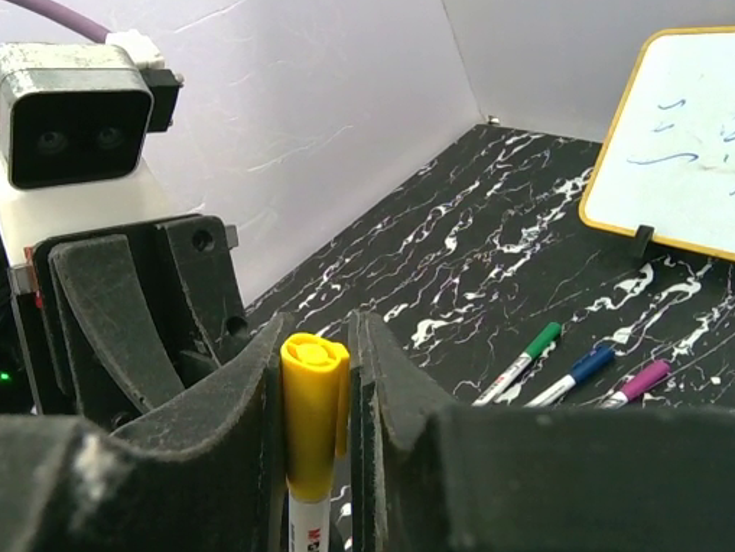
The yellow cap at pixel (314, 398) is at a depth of eleven centimetres.
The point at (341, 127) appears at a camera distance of seventy-nine centimetres.
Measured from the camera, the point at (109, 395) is eighteen centimetres away.
